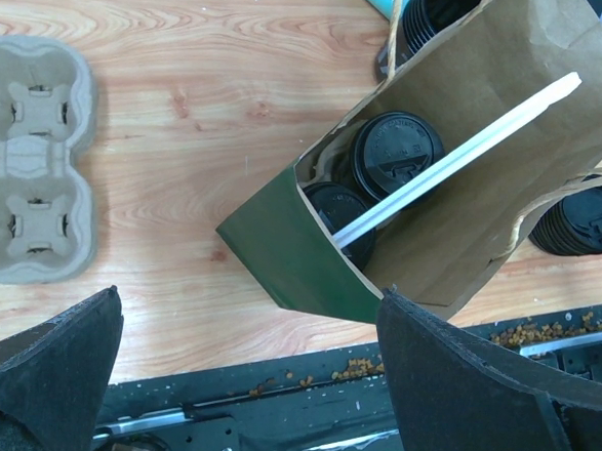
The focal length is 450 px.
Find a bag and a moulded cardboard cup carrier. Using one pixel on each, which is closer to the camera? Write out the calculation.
Bag: pixel (527, 40), depth ≈ 29.4 cm
Moulded cardboard cup carrier: pixel (29, 88), depth ≈ 41.6 cm
Comparison: 29.4 < 41.6
Closer: bag
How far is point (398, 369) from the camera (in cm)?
12.6
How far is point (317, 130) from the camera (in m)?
0.51
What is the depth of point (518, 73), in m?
0.32
